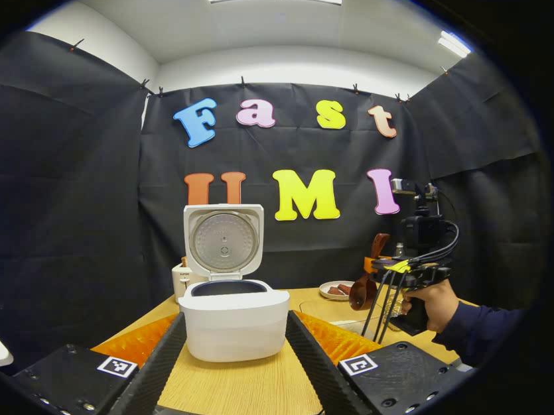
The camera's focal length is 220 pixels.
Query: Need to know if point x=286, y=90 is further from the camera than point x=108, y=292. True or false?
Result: true
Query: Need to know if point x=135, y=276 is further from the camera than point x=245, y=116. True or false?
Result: false
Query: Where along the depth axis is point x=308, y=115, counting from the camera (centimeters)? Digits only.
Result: 112.6
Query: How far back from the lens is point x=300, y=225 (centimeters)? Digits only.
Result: 103.5
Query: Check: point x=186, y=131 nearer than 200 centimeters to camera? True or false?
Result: true
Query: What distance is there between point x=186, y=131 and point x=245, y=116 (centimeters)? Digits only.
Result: 34.0
